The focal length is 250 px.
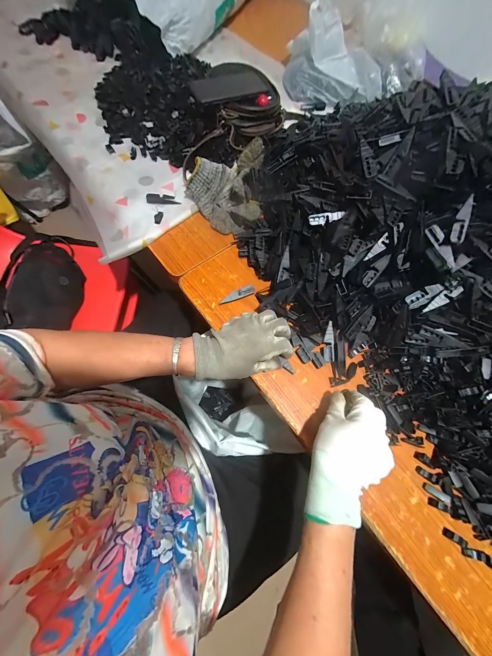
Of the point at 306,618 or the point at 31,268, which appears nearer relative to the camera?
the point at 306,618

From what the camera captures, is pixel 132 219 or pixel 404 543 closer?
pixel 404 543

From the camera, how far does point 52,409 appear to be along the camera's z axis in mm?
249

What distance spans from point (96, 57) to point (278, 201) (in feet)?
2.35

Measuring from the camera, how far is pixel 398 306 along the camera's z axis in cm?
38.4

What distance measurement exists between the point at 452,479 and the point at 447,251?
0.32 metres

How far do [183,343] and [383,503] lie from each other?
35.8 centimetres

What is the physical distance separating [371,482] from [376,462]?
0.02m

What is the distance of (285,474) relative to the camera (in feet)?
1.58

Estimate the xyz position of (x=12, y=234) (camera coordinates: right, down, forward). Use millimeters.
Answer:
(-573, -230, 606)

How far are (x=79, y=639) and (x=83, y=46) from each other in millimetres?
1126

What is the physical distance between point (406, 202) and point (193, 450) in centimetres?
51.1

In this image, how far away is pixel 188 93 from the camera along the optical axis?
590 mm

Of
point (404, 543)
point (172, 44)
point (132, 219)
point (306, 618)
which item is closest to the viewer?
point (306, 618)

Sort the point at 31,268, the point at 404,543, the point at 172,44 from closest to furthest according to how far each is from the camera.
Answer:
the point at 404,543 < the point at 31,268 < the point at 172,44

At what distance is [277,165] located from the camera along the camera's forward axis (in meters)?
0.49

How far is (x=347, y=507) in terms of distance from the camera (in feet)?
0.87

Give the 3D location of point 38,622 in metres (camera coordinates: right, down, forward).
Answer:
(-0.116, 0.165, 0.138)

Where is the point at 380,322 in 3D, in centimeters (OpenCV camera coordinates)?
(21.6, -0.8, 39.7)

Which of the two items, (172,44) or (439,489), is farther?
(172,44)

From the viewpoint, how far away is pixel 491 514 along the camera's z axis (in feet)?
1.08

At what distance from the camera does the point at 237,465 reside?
1.626 ft

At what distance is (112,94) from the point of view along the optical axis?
584 millimetres
